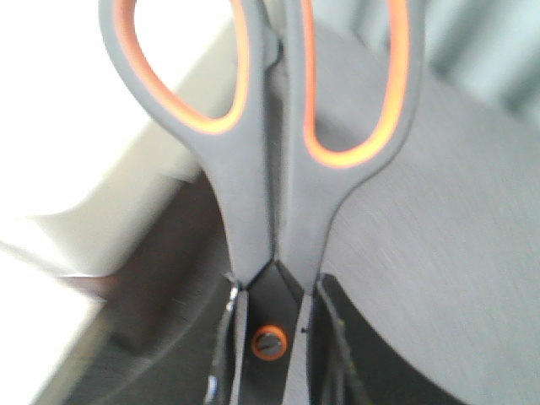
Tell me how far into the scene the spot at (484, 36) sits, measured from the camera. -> Around 556 millimeters.
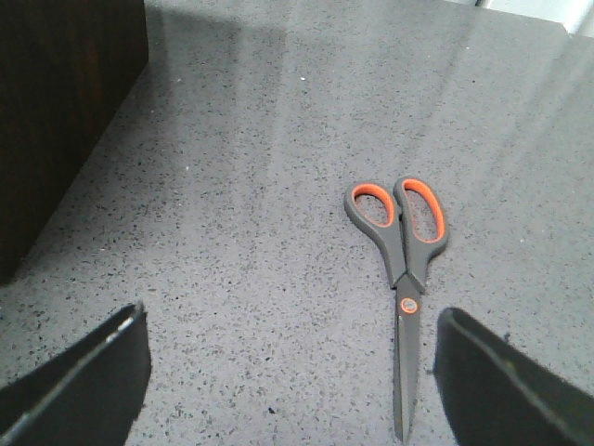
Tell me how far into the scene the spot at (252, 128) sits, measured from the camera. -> Around 393 millimeters.
